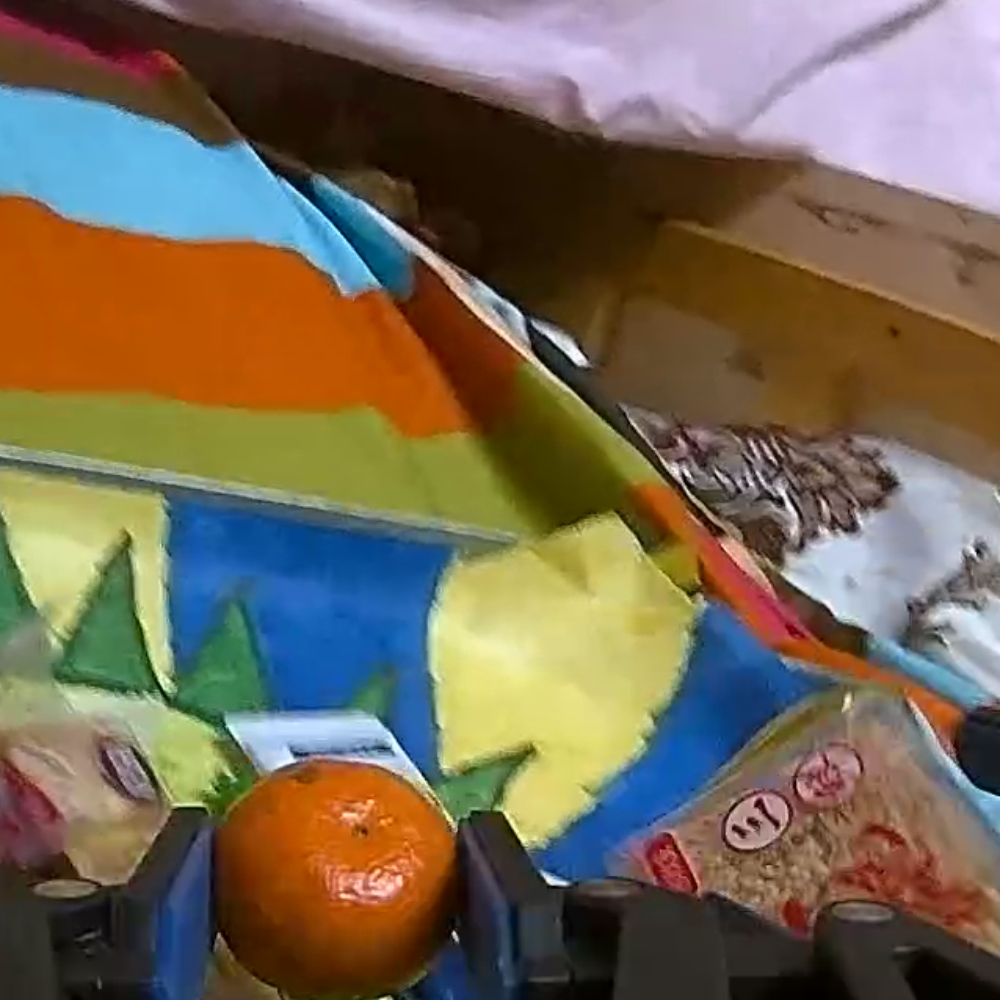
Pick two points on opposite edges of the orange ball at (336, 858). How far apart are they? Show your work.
Actual size ≈ 2.9 cm
Opposite edges: (336, 760), (336, 999)
Size in pixels = 999 - 760 = 239 px
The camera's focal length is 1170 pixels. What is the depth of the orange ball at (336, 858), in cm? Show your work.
Depth = focal length * actual size / size in pixels = 1170 * 2.9 / 239 = 14.2 cm
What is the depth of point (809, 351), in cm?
63.1
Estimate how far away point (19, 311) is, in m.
0.391
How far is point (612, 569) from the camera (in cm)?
38.4
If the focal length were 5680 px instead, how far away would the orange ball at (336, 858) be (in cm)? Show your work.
Depth = focal length * actual size / size in pixels = 5680 * 2.9 / 239 = 68.9 cm
